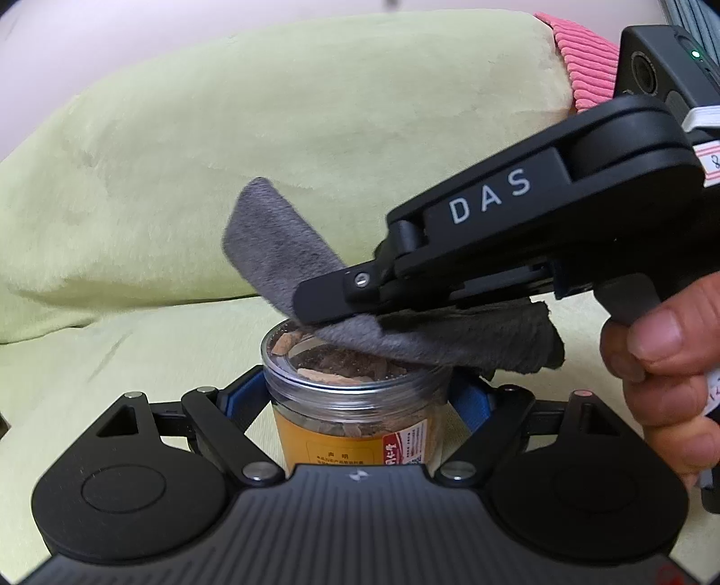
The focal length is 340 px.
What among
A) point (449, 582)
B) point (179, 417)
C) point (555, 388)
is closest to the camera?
point (449, 582)

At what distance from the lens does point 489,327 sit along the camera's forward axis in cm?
9.4

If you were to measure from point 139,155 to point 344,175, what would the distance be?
7.29 inches

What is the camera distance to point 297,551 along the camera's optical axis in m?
0.044

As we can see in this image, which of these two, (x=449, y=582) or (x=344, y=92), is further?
(x=344, y=92)

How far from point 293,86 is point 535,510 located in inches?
11.44

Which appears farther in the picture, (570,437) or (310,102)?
(310,102)

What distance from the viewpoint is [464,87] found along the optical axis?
0.808ft

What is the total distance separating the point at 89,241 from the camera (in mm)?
243

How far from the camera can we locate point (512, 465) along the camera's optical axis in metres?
0.062

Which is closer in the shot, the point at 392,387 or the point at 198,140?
the point at 392,387

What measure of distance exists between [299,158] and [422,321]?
0.207 metres

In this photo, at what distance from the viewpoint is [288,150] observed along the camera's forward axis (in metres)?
0.248

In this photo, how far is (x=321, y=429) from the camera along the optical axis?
0.338 feet

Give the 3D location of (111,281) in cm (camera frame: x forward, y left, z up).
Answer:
(27.8, 26.2, 1.9)

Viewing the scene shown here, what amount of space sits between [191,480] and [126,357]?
32.6 cm

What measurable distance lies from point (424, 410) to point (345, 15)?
0.314 m

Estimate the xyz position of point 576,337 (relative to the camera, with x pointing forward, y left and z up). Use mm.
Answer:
(230, -170, -31)

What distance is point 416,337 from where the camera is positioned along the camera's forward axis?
0.313 feet

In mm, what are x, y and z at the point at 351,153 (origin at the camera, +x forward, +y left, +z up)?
(256, 10, 119)

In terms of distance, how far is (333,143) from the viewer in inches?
9.90

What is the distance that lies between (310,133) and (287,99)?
1.41 inches

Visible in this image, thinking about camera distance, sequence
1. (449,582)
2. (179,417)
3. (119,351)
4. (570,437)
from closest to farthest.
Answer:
1. (449,582)
2. (570,437)
3. (179,417)
4. (119,351)
